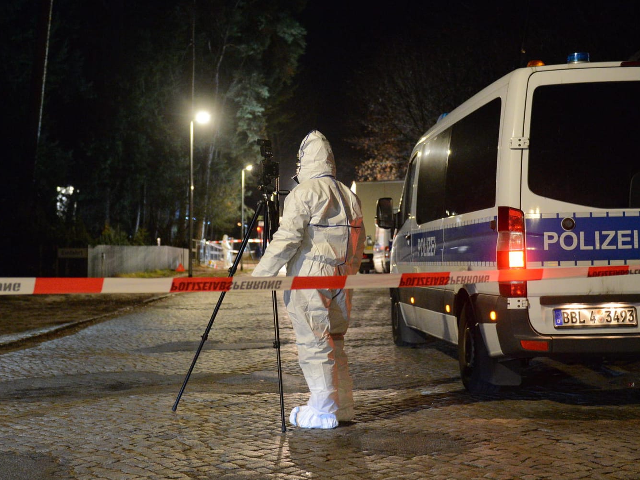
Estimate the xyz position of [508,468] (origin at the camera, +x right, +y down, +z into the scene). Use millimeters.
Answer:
(1031, 1251, 4805)

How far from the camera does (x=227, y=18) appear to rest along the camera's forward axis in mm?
43361

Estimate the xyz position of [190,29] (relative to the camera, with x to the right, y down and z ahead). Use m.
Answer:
(-6.33, -10.30, 43.39)

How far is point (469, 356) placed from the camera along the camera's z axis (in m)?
7.13

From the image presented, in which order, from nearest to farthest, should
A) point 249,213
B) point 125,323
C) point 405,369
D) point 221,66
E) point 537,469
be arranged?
point 537,469
point 405,369
point 125,323
point 221,66
point 249,213

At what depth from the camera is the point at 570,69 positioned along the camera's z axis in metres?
6.17

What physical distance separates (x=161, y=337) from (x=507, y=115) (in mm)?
7181

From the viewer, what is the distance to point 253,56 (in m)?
44.9

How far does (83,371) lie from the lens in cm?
878

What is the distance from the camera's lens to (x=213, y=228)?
5168cm

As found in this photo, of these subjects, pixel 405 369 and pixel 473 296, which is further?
pixel 405 369

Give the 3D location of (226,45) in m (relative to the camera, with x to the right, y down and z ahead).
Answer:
(-4.62, -9.65, 43.90)

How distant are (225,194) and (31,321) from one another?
1234 inches

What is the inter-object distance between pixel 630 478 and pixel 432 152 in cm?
449

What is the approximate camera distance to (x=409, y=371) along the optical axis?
8.47 metres

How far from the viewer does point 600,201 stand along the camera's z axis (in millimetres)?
6048

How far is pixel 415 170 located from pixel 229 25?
36.0m

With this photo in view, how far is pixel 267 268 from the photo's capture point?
221 inches

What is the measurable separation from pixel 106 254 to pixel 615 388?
67.6 ft

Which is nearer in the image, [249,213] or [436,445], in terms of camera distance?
[436,445]

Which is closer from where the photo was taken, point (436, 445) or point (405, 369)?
point (436, 445)

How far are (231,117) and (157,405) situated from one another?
3890cm

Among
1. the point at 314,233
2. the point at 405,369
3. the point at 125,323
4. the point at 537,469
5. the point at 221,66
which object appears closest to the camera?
the point at 537,469
